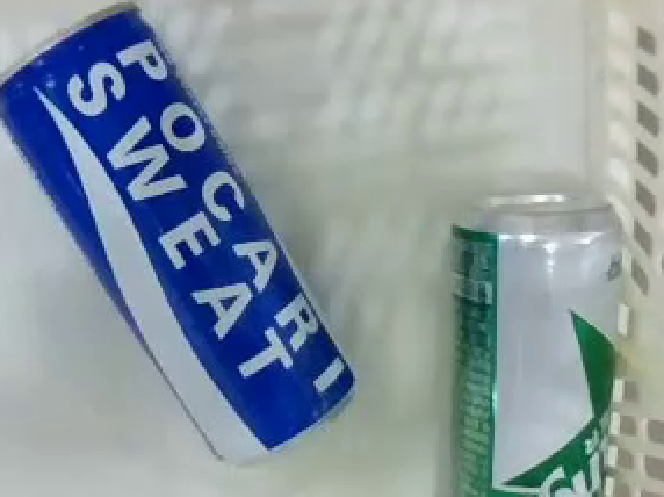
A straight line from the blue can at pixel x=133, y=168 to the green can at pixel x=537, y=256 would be 11.4 cm long.
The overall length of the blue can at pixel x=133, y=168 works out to 12.8 cm.
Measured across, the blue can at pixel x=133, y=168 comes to 4.8 cm.
